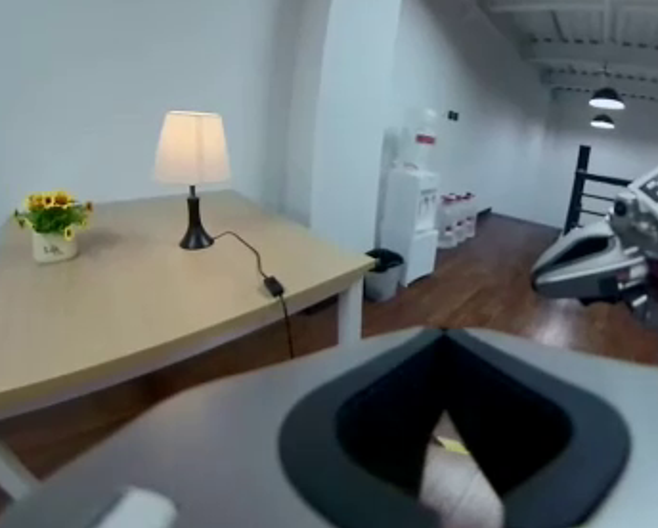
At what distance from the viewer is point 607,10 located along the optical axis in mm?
1098

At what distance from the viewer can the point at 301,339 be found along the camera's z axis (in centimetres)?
163.8

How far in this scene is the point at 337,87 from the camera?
4.269 ft

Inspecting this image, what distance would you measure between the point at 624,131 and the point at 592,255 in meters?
4.71

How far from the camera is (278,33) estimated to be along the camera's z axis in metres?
1.22

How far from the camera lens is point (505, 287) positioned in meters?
1.97

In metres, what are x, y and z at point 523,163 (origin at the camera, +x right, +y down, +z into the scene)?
(2.978, -1.480, 3.588)

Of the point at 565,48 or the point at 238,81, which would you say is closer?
the point at 238,81

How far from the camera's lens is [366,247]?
186.6cm

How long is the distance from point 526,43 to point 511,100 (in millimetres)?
955

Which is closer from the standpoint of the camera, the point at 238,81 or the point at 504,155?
the point at 238,81

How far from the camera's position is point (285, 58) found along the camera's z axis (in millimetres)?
1308

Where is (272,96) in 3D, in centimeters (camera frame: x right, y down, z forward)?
(-33.6, -83.3, 136.8)

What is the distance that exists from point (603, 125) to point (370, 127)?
12.843ft

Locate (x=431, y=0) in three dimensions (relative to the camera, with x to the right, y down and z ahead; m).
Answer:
(0.703, -2.152, 1.633)

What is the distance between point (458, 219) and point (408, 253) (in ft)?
3.57

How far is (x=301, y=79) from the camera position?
52.32 inches

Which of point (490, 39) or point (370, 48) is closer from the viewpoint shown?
point (370, 48)

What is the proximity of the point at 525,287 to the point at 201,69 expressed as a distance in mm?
2521

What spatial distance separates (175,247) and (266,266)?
27.9 centimetres

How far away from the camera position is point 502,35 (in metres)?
2.30
